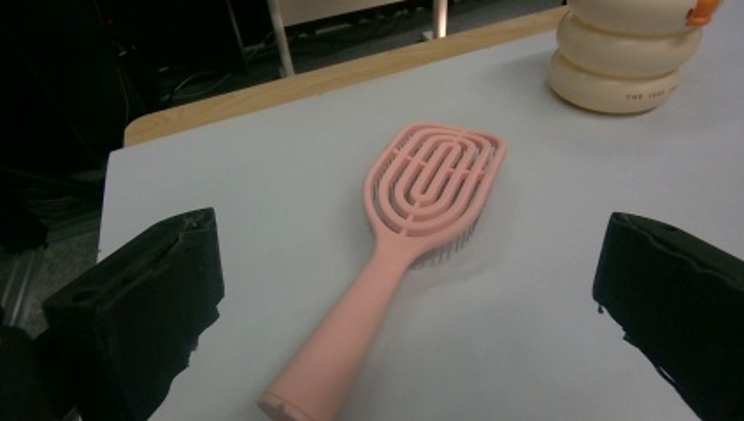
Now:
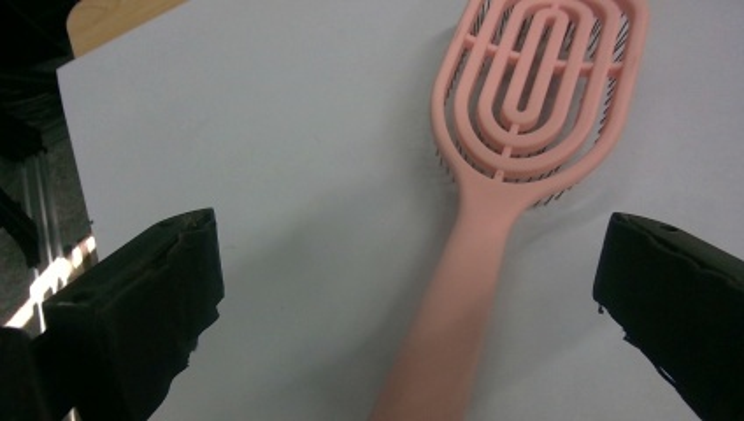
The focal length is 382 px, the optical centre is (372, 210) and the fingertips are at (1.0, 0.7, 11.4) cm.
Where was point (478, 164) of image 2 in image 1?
[389, 224]
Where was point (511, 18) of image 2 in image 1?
[424, 144]
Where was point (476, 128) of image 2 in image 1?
[391, 203]
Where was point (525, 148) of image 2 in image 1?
[422, 215]
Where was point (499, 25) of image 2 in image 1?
[415, 147]
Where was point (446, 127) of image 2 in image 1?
[372, 201]
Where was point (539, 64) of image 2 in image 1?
[437, 169]
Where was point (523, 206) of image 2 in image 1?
[418, 251]
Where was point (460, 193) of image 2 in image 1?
[375, 244]
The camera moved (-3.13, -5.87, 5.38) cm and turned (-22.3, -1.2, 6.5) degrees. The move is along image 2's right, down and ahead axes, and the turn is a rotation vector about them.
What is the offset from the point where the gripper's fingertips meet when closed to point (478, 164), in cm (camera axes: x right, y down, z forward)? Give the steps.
In image 1: (389, 224)
Lens distortion: small
Without the rotation = (389, 224) rotated by (22.3, 1.2, -6.5) degrees = (391, 67)
Disparity in y = 67 − 164 = -97 px
Pixels from centre = 67 − 210 = -143 px
Depth = (focal length × move down − pixels from centre × move ahead) / disparity = (382 × (-5.87) − (-143) × 5.38) / (-97) = (-2242.34 − (-769.34)) / (-97) = -1473 / (-97) = 15.2 cm
Right of the camera = (x − centre x) × depth / focal length = (478 − 372) × 15.2 / 382 = 4.2 cm
Down from the camera = (y − centre y) × depth / focal length = (164 − 210) × 15.2 / 382 = -1.8 cm
Offset = (right, down, depth) − fingertips = (4.2, -1.8, 15.2) − (1.0, 0.7, 11.4) = (3.2, -2.5, 3.8) cm
Is that point where the fingertips would close? no
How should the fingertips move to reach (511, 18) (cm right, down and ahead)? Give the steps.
In image 1: (424, 144)
Lens distortion: small
Without the rotation = (424, 144) rotated by (22.3, 1.2, -6.5) degrees = (423, -37)
Disparity in x = 423 − 511 = -88 px
Pixels from centre = 423 − 372 = 51 px
Depth = (focal length × move right − pixels from centre × move ahead) / disparity = (382 × (-3.13) − 51 × 5.38) / (-88) = (-1195.66 − 274.38) / (-88) = -1470.04 / (-88) = 16.7 cm
Right of the camera = (x − centre x) × depth / focal length = (511 − 372) × 16.7 / 382 = 6.1 cm
Down from the camera = (y − centre y) × depth / focal length = (18 − 210) × 16.7 / 382 = -8.4 cm
Offset = (right, down, depth) − fingertips = (6.1, -8.4, 16.7) − (1.0, 0.7, 11.4) = (5.1, -9.1, 5.3) cm
Is that point where the fingertips would close? no
